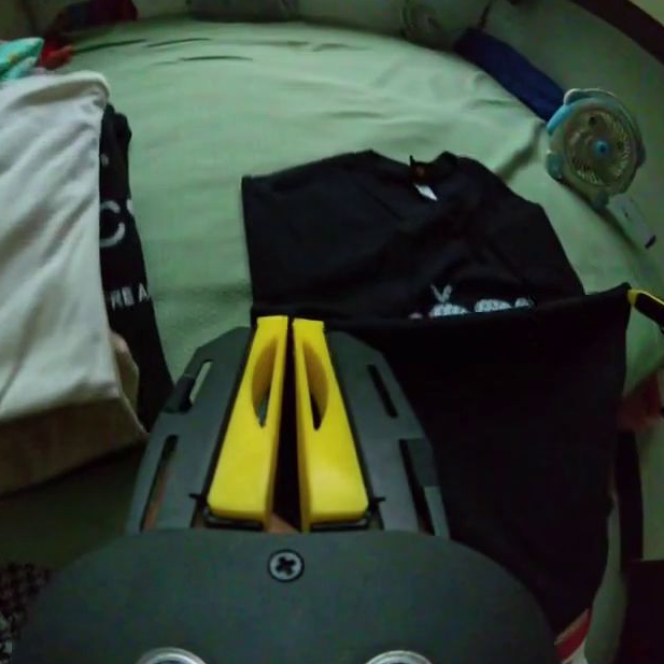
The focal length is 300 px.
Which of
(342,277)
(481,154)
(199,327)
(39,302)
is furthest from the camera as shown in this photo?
(481,154)

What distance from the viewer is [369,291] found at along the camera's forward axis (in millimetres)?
394

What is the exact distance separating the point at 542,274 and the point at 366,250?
1.164 feet

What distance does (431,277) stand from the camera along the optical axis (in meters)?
0.424

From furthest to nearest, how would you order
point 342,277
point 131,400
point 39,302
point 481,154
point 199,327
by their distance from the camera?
1. point 481,154
2. point 342,277
3. point 199,327
4. point 131,400
5. point 39,302

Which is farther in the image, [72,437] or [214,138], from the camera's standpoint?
[214,138]

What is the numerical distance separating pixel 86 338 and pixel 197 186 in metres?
0.298

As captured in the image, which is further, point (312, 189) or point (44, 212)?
point (312, 189)

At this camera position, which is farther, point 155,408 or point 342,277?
point 342,277

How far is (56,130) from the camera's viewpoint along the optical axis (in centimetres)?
16.9

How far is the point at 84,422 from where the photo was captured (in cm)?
17.9

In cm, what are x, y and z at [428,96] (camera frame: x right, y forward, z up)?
(32.8, 76.6, 73.2)

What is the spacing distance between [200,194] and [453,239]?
1.298 feet

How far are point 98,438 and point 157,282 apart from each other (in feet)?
0.639

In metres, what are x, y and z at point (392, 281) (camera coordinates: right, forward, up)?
(0.083, 0.408, 0.069)

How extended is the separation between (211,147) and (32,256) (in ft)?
1.201

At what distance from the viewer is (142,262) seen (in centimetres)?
26.3

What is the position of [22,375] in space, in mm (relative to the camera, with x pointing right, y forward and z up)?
(-218, 139, -30)

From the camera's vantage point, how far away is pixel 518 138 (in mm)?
768

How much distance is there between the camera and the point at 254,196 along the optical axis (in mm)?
391

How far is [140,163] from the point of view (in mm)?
377

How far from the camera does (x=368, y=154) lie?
1.622 feet

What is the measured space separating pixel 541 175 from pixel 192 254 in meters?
0.948
